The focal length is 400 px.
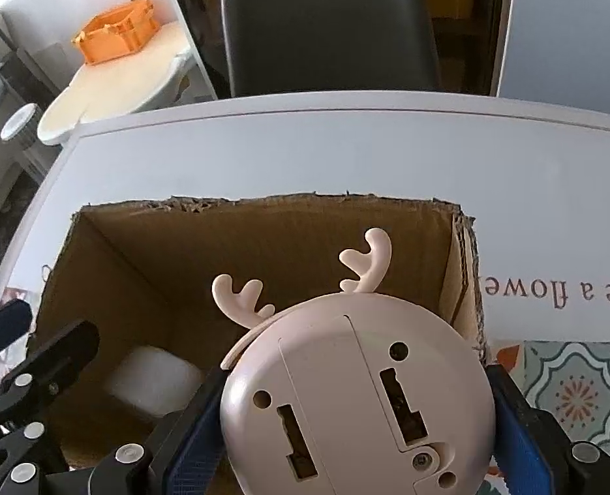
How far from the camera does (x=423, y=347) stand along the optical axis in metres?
0.085

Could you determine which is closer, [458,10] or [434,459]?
[434,459]

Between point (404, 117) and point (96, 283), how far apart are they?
0.352m

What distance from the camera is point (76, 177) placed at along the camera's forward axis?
509mm

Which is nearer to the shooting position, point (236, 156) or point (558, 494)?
point (558, 494)

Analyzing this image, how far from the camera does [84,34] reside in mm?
1158

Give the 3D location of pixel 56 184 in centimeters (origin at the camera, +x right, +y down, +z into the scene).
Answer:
(-37.8, -9.8, 51.9)

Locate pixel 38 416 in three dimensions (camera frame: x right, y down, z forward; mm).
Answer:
(-93, 54, 106)

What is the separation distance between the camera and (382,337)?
0.086 meters

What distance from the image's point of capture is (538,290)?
293 millimetres

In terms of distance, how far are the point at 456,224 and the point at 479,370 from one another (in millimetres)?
100

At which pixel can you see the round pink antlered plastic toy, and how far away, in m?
(357, 426), 0.082 m

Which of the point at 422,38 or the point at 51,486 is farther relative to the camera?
the point at 422,38

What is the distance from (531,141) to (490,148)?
0.051 m

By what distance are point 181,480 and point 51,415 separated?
0.171 m

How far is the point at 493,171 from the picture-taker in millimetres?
364

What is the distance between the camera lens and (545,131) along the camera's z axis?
37.9cm

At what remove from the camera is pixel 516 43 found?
0.729 m
